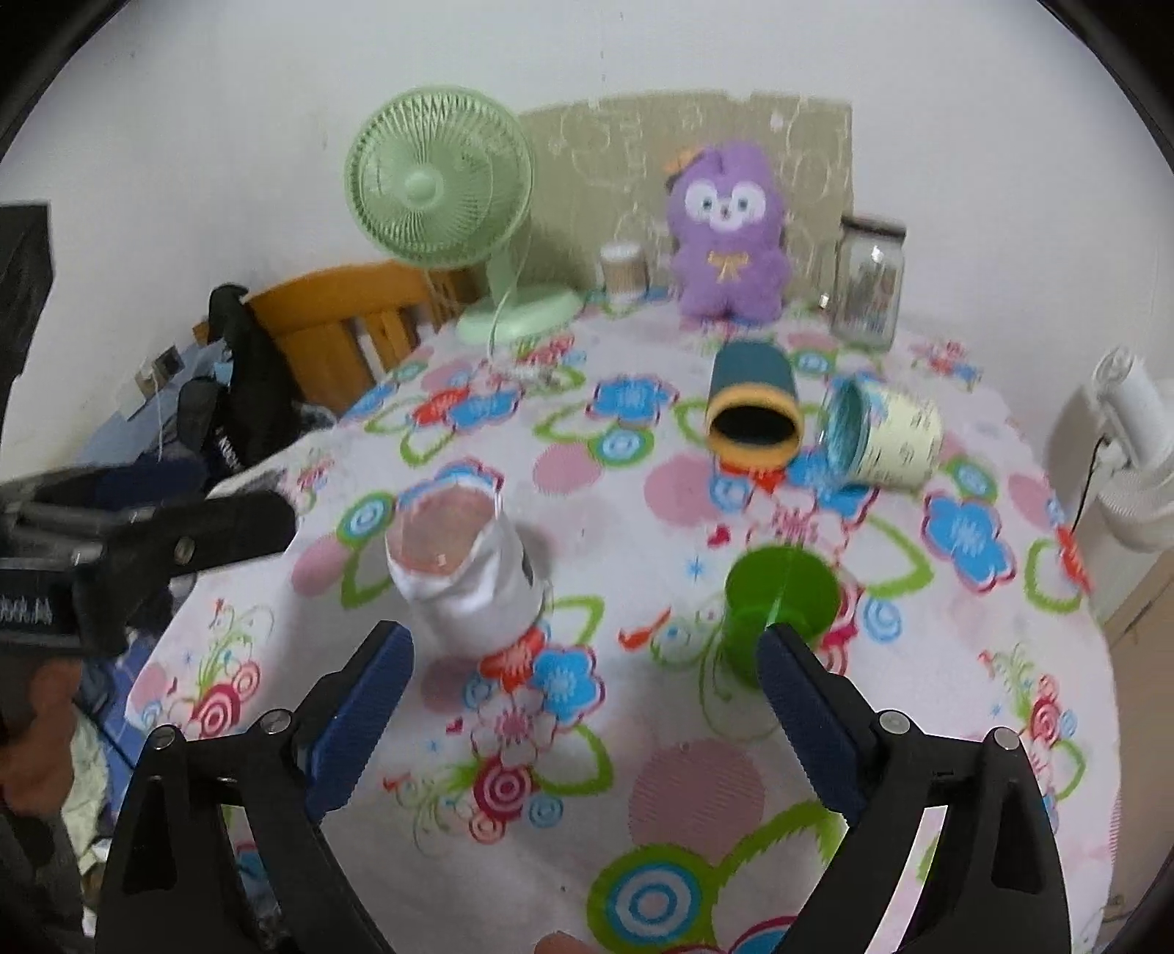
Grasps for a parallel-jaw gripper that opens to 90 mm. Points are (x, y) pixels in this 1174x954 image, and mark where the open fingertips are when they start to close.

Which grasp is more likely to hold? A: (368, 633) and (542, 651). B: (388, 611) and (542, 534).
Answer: B

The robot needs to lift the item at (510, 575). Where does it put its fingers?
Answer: [[389, 606], [531, 525]]

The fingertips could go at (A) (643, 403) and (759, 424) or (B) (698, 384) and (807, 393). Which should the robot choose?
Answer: B

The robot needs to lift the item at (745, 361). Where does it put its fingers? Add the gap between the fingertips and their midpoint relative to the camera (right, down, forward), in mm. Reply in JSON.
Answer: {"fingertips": [[699, 394], [806, 403]], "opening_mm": 81, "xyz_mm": [124, -76, 308]}

